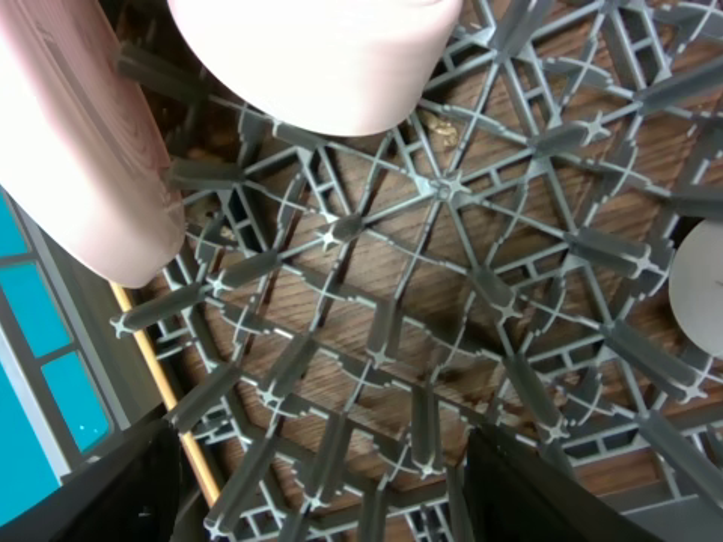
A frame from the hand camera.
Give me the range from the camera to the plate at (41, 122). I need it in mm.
~111 mm.

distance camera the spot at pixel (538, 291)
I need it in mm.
~267 mm.

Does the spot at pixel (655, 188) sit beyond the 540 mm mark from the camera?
No.

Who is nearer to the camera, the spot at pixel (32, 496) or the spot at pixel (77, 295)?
The spot at pixel (77, 295).

